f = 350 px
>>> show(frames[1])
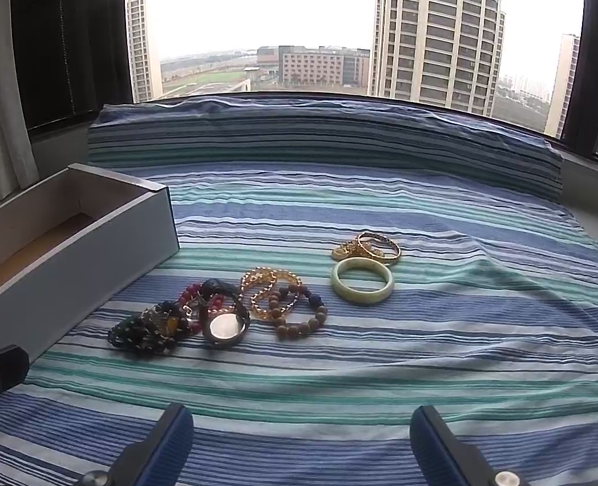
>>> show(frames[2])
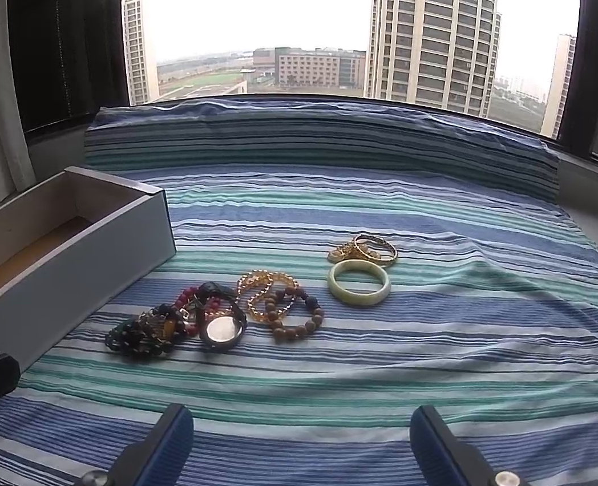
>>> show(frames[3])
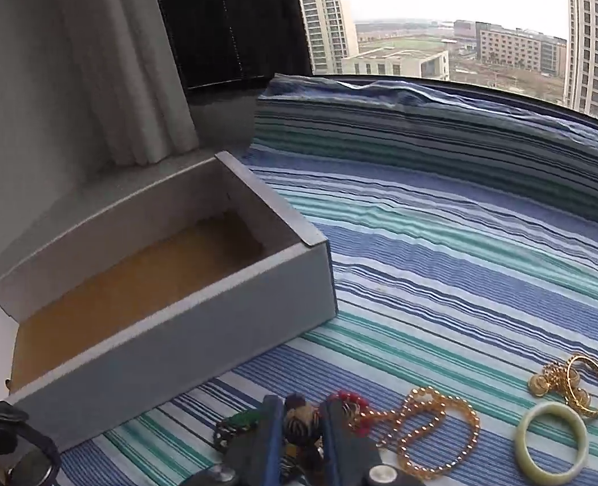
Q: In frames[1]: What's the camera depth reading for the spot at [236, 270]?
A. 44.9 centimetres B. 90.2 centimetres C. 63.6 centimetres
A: A
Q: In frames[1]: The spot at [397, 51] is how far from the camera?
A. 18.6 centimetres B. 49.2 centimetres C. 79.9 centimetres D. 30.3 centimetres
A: C
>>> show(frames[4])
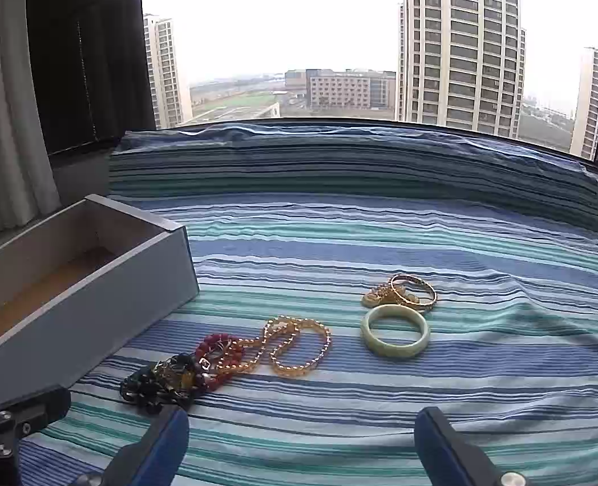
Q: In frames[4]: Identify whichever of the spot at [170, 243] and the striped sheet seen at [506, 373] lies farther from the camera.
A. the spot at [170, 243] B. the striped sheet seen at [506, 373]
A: A
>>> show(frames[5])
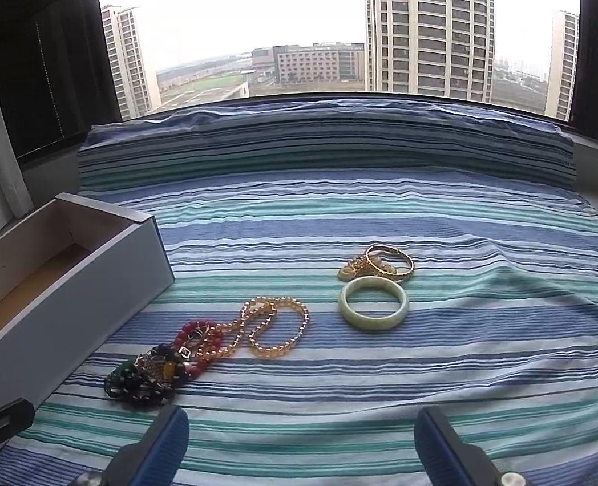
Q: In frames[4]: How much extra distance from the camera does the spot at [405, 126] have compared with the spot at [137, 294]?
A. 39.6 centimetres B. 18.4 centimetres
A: A
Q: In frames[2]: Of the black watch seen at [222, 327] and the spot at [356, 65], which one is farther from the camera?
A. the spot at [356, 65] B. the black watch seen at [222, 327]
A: A
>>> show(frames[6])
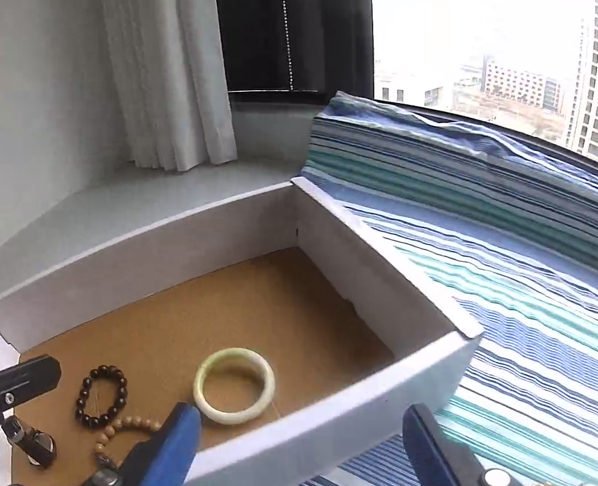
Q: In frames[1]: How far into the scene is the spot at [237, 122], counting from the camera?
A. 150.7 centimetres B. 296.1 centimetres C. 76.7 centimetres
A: C
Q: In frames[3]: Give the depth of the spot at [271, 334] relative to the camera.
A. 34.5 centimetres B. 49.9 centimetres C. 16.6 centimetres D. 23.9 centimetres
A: A
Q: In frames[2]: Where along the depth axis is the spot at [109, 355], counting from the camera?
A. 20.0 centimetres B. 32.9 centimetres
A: B
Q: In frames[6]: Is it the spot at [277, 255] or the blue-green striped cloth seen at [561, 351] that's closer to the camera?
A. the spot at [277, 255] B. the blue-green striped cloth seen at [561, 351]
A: B
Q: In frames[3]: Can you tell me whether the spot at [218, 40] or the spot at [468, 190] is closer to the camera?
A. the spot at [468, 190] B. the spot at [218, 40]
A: A
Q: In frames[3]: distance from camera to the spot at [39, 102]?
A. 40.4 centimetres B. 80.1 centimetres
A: B
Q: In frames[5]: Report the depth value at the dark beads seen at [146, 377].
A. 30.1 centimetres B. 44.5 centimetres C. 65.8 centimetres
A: A
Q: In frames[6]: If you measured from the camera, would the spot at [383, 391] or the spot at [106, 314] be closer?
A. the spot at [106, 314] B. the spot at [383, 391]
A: B
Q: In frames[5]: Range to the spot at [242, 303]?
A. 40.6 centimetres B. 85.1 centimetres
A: A
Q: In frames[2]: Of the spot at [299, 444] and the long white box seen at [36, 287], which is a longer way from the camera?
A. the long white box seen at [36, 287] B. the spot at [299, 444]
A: A
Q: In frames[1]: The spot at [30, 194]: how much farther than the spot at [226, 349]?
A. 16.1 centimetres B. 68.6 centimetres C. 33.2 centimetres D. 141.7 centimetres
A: A
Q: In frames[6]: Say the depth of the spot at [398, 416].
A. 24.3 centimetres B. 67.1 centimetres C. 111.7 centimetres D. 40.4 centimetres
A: A
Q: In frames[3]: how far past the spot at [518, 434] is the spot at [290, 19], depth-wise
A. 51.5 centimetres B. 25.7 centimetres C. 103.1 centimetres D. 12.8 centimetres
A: A
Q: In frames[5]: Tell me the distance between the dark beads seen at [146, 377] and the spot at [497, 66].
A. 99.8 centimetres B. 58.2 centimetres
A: A
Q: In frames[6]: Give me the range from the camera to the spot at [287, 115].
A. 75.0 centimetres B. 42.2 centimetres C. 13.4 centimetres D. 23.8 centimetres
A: A
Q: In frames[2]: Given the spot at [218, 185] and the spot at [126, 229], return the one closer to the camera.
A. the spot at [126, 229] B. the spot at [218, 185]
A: A
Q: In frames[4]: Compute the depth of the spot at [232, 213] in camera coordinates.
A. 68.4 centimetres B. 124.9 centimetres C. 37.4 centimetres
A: A
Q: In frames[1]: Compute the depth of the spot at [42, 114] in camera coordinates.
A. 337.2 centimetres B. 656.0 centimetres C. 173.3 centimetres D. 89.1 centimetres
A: D
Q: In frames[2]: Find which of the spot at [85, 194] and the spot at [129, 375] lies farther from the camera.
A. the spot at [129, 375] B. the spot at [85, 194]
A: B
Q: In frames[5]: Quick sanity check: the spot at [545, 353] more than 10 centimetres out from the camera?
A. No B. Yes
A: B
